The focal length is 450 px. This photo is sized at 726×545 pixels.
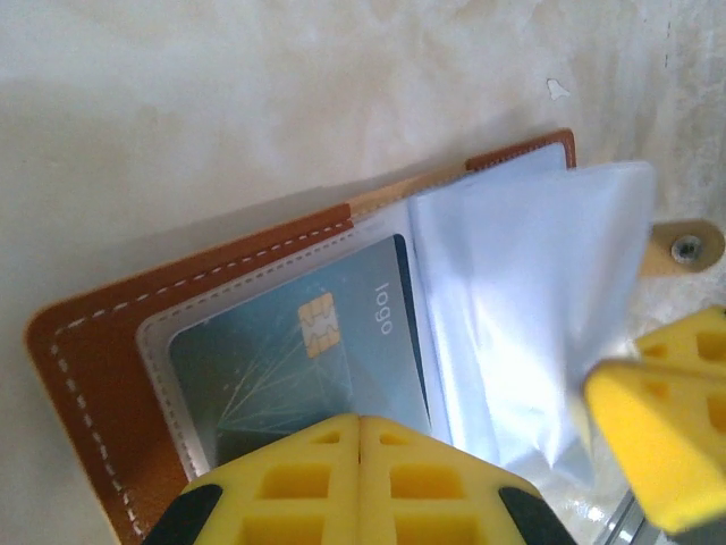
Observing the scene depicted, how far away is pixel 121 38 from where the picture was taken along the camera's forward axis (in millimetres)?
68

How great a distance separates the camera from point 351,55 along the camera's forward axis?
3.75 inches

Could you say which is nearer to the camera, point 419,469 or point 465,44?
point 419,469

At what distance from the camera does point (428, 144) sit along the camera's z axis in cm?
11.4

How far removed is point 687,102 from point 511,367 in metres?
0.225

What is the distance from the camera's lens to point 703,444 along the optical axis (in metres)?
0.096

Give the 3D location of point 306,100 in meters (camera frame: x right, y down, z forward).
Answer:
(-0.010, -0.035, 0.090)

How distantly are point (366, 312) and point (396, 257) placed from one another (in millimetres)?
15

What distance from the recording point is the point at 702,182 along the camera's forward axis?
279mm

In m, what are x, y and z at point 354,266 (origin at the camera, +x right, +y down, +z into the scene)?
(0.000, -0.002, 0.091)

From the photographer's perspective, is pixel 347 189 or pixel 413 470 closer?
pixel 413 470

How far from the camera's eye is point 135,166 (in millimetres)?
71

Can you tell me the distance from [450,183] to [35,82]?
0.282 ft

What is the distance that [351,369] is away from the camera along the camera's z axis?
9.3 cm

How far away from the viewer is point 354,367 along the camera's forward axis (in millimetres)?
93

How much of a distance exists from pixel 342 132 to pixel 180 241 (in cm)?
4.2

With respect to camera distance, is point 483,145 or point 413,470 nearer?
point 413,470
